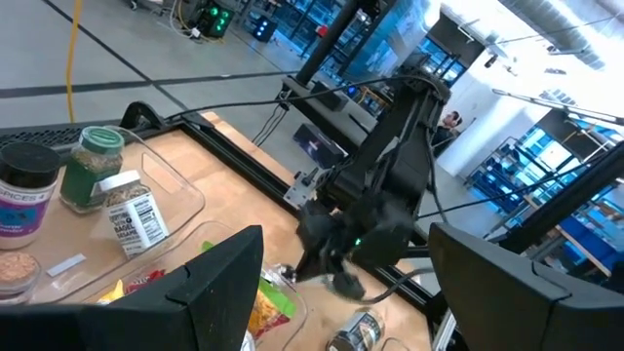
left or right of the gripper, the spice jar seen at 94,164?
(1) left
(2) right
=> (1)
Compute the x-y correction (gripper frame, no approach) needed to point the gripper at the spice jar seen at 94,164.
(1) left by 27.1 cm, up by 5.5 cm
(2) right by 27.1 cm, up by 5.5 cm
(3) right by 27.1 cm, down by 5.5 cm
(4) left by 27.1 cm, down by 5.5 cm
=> (4)
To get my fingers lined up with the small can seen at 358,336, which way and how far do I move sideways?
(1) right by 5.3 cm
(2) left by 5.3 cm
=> (1)
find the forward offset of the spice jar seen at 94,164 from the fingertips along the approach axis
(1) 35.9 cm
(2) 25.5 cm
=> (2)
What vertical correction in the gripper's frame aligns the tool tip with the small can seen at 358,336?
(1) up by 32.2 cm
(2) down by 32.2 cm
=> (2)
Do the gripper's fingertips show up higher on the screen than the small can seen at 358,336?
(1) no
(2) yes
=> (2)
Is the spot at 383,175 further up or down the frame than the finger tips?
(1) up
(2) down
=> (1)
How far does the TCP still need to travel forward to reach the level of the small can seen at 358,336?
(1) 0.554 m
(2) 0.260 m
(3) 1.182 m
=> (2)
